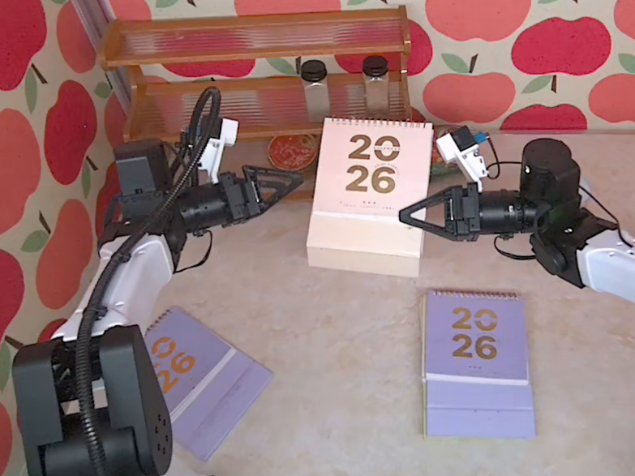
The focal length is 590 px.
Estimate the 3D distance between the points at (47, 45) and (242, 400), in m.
0.618
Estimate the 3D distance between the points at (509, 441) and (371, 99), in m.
0.574
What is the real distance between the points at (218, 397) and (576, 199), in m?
0.590
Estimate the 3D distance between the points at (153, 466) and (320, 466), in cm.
41.0
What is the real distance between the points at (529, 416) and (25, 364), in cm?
63.0
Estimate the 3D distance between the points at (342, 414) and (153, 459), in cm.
43.9
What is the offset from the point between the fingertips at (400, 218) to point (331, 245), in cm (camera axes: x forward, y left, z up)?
0.4, 9.0, -3.5
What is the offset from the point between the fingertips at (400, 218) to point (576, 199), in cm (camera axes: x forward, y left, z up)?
-6.1, -21.1, 2.6
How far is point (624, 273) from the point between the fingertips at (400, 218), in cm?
28.6
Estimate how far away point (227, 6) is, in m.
1.043
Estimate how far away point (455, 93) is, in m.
1.196
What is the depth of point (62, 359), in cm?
47.6
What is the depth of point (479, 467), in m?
0.823
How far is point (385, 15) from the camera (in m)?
1.038
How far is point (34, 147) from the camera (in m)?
0.892
